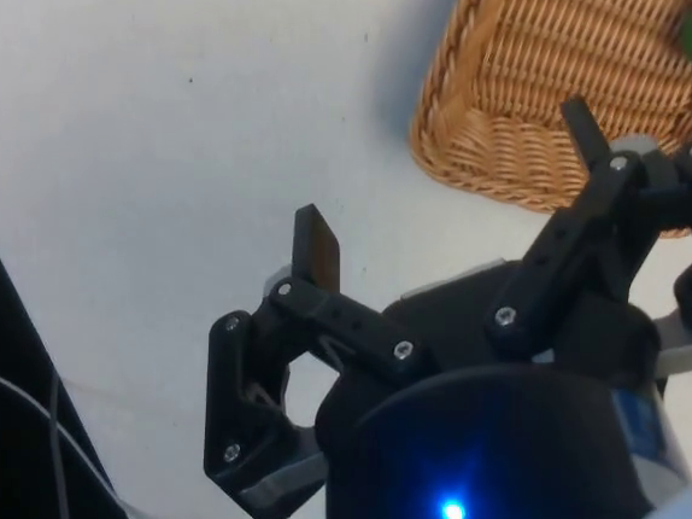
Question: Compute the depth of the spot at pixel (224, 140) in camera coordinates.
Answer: 492 mm.

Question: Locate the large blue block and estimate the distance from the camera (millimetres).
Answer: Not in frame.

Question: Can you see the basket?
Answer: Yes.

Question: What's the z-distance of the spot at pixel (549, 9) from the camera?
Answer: 411 mm.

